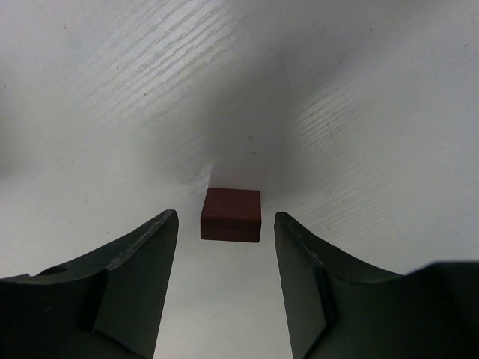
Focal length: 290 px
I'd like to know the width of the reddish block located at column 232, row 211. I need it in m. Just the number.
0.029
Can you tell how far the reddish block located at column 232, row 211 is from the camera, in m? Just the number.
0.146
